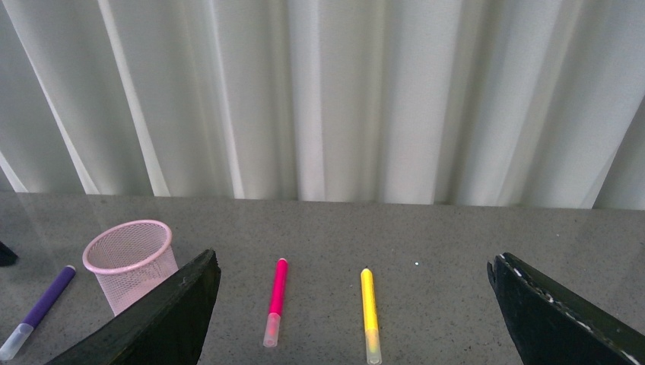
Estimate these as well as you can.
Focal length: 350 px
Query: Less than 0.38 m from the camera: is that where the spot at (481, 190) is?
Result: no
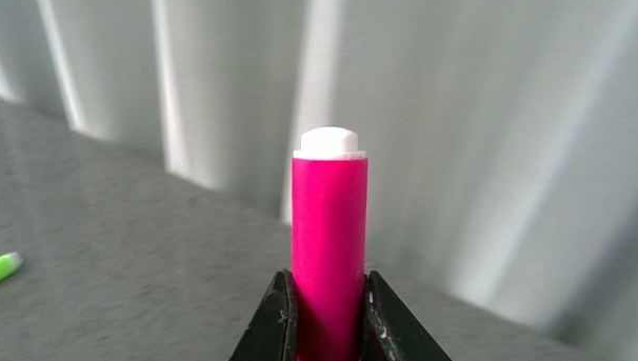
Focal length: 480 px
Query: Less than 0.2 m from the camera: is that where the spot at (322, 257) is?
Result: yes
